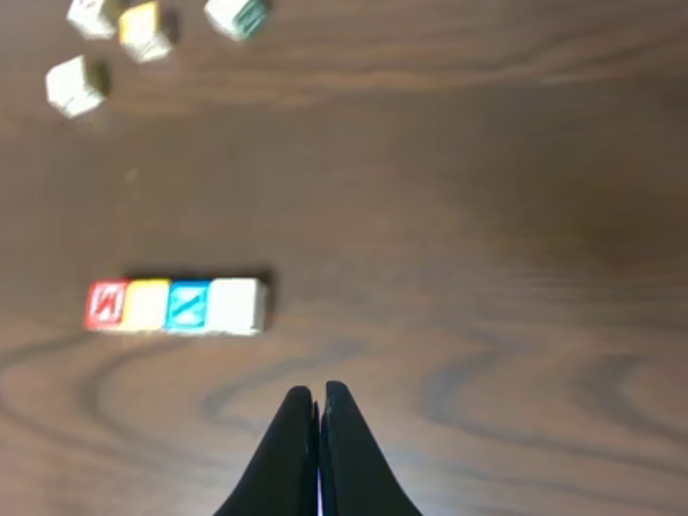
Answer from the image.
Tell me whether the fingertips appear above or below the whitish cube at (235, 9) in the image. Below.
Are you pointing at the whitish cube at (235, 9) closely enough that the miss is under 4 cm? No.
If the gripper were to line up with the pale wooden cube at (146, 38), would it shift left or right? Left.
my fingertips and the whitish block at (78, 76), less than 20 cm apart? No.
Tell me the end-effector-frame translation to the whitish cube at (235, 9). Left by 5.8 cm, then up by 4.9 cm, then forward by 38.3 cm.
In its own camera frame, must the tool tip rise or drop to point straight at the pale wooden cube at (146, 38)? Up.
